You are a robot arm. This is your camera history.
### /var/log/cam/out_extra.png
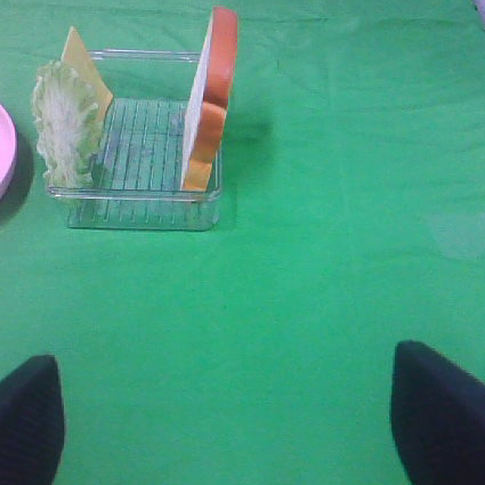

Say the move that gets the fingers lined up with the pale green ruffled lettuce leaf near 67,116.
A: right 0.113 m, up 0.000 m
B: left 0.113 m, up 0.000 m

B

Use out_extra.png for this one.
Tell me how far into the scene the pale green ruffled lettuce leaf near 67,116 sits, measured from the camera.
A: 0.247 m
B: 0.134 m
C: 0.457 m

C

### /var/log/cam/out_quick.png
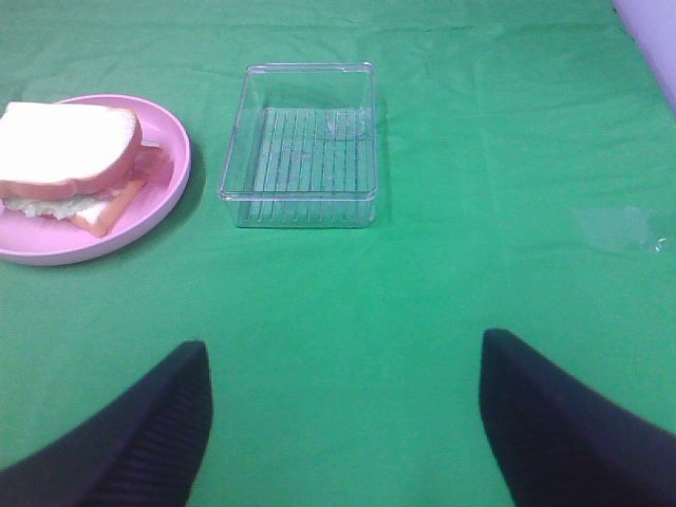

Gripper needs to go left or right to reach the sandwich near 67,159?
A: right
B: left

B

